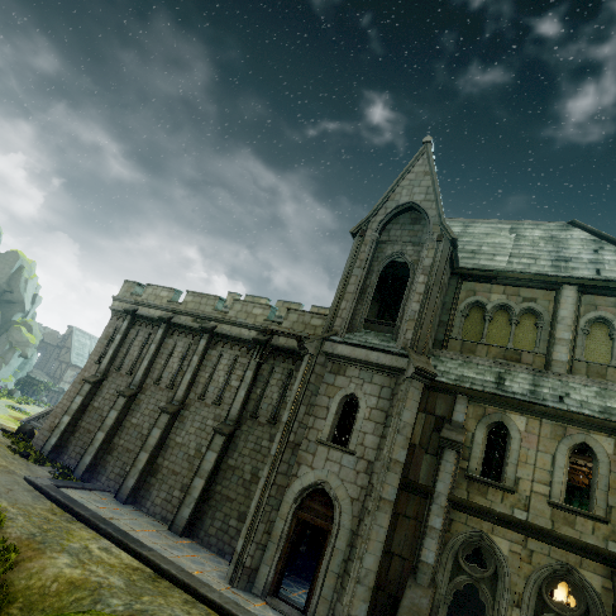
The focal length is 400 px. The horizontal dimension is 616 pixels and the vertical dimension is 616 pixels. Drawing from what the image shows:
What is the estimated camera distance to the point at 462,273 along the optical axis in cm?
1763

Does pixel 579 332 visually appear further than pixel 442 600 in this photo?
Yes

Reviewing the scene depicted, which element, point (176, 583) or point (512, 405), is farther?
point (512, 405)

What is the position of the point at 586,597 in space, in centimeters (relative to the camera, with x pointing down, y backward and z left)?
(774, -1094, -741)

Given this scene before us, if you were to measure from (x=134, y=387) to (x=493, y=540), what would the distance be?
1766 centimetres

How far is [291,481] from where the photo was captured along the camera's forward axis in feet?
46.6

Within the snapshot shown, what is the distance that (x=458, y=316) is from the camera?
17.1 m

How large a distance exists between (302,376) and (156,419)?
8.73m

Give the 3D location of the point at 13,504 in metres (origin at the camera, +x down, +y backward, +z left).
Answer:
(6.48, -13.11, 9.72)

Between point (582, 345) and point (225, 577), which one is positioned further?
point (582, 345)

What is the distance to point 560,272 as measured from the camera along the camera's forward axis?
1649cm

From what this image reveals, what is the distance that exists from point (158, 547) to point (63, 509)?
12.6 feet

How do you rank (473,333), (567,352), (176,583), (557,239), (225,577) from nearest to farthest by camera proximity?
(176,583)
(225,577)
(567,352)
(557,239)
(473,333)

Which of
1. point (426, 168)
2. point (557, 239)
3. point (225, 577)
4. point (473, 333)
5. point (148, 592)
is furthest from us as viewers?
point (473, 333)

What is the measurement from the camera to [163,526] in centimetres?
1660

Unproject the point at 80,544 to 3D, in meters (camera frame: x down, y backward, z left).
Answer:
(7.22, -12.17, 6.95)

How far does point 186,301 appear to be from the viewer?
2297 centimetres

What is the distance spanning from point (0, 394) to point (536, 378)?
52.7 meters

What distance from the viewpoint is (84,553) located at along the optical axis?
11679 millimetres

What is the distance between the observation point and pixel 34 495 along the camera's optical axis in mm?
14815

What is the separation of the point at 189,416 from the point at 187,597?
906 centimetres

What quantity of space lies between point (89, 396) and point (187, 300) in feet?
24.8

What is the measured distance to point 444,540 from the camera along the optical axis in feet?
41.2
